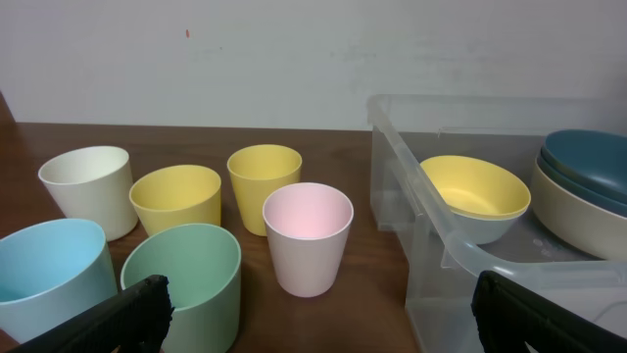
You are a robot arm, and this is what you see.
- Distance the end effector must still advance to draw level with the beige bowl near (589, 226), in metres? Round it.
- 0.18 metres
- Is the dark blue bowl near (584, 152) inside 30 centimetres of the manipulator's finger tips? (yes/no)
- no
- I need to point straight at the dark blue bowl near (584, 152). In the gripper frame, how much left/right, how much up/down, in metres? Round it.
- 0.28 metres right and 0.05 metres down
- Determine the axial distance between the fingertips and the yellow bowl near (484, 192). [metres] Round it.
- 0.26 metres
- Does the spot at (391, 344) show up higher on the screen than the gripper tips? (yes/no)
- no
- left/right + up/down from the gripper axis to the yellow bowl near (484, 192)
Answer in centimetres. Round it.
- 20 centimetres right and 11 centimetres down
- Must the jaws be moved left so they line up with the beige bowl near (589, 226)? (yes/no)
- no
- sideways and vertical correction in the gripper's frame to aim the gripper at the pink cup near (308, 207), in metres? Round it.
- 0.01 metres left and 0.09 metres down
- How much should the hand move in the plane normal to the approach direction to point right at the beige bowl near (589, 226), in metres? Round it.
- 0.27 metres right and 0.11 metres down
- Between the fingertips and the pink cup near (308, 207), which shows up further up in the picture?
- the pink cup near (308, 207)
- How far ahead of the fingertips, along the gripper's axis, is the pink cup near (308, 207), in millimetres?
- 189 millimetres
